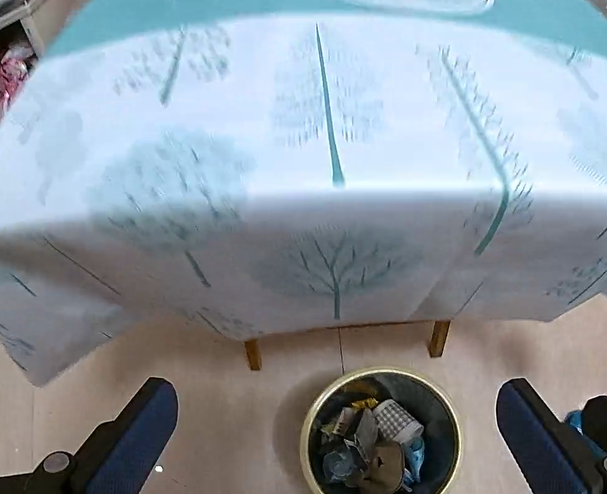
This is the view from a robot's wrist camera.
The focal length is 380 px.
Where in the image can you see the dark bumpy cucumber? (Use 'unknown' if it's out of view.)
unknown

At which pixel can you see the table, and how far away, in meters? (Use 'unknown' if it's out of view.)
(334, 102), 0.206 metres

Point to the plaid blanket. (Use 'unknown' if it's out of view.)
unknown

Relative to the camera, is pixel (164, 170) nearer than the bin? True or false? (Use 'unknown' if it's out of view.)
True

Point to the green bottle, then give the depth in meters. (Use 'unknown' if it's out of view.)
unknown

